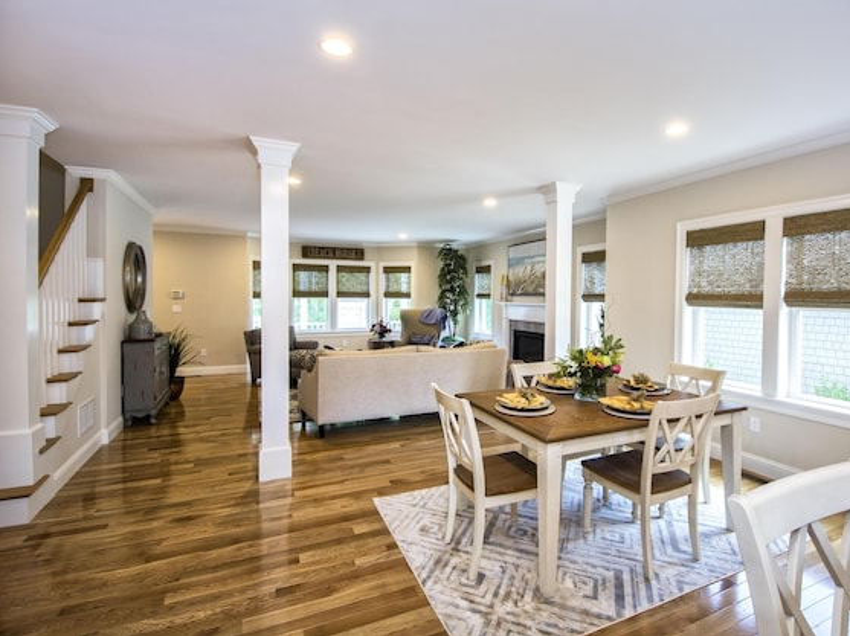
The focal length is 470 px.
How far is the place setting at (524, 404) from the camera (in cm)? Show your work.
Opposite edges: (494, 405), (553, 405)
Actual size ≈ 32.1 cm
Size in pixels = 553 - 494 = 59 px
Distance = focal length * actual size / size in pixels = 470 * 32.1 / 59 = 255.7 cm
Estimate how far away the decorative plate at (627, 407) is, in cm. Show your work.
Opposite edges: (598, 402), (652, 411)
Actual size ≈ 29.6 cm
Size in pixels = sqrt((652 - 598)^2 + (411 - 402)^2) = 55 px
Distance = focal length * actual size / size in pixels = 470 * 29.6 / 55 = 252.9 cm
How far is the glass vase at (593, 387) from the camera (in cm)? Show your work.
Opposite edges: (575, 389), (607, 389)
Actual size ≈ 19.6 cm
Size in pixels = 607 - 575 = 32 px
Distance = focal length * actual size / size in pixels = 470 * 19.6 / 32 = 287.9 cm
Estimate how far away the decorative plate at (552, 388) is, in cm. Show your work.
Opposite edges: (535, 386), (574, 389)
Actual size ≈ 25.8 cm
Size in pixels = sqrt((574 - 535)^2 + (389 - 386)^2) = 39 px
Distance = focal length * actual size / size in pixels = 470 * 25.8 / 39 = 310.9 cm
